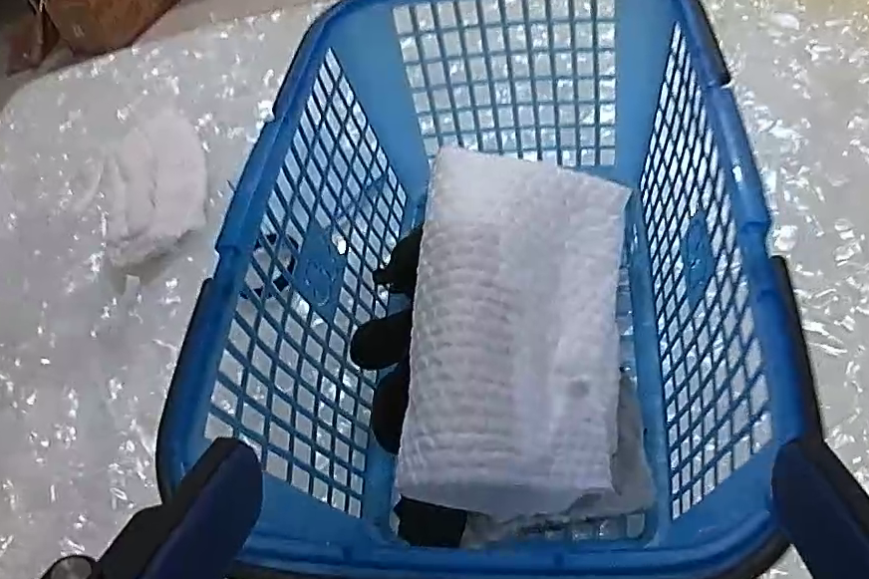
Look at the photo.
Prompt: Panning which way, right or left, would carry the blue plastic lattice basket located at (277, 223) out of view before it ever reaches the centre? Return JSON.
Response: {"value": "right"}

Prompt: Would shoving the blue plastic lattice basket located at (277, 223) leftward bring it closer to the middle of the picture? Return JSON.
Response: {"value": "no"}

